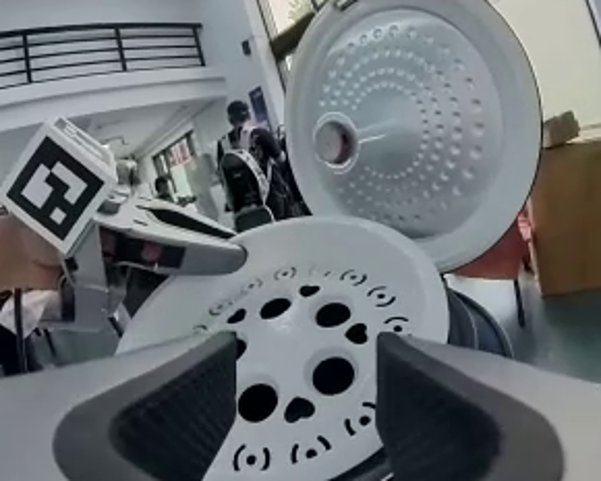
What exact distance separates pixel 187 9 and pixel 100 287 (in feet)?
18.73

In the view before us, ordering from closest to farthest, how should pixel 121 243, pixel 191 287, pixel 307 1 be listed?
pixel 121 243, pixel 191 287, pixel 307 1

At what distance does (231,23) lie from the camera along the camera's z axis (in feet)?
12.42

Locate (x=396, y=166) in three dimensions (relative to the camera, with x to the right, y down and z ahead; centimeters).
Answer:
(8.7, -6.4, 26.9)

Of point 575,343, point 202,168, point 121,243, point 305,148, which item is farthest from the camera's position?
point 202,168

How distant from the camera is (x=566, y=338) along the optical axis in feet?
3.82

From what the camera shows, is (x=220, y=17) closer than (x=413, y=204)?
No

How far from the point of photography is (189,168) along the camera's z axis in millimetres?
5146

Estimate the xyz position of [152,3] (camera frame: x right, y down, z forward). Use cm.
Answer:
(-235.5, -360.1, 376.5)

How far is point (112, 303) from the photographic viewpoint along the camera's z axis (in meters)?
0.24

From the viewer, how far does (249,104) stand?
4148 millimetres

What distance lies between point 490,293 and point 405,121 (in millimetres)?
1857

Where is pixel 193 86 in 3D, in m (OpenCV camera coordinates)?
(-1.585, -2.221, 4.112)

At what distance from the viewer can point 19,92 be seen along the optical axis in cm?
261.3

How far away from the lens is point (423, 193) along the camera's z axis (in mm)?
256

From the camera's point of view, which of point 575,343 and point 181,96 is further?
point 181,96

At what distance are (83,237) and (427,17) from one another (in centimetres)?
29.7

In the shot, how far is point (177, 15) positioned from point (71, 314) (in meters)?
5.54

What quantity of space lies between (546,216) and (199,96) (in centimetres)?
443.4

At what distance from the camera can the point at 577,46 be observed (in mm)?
1657

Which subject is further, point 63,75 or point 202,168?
point 202,168

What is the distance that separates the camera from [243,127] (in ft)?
7.00

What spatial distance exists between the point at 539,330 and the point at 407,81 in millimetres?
1595
